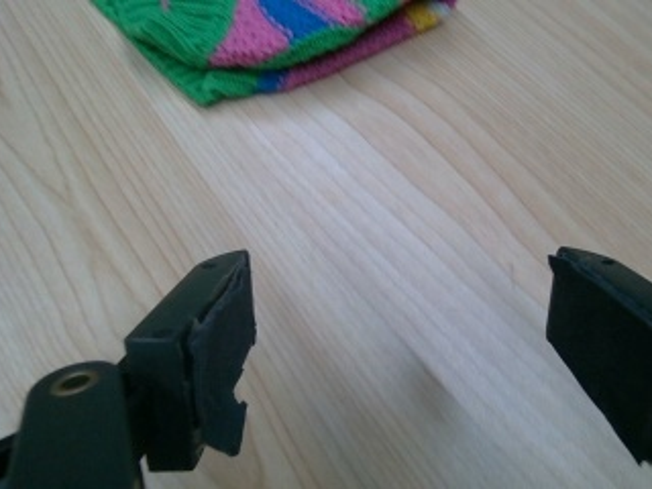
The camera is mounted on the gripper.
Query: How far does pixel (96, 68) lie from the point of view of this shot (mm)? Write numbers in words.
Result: One hundred seventy-one millimetres
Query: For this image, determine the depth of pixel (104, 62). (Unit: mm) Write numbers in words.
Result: One hundred seventy-three millimetres
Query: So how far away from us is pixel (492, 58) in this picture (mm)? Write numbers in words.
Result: One hundred ninety-five millimetres
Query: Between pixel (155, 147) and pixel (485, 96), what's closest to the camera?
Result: Pixel (155, 147)
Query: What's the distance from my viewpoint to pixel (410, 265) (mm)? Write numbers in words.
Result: One hundred forty-seven millimetres
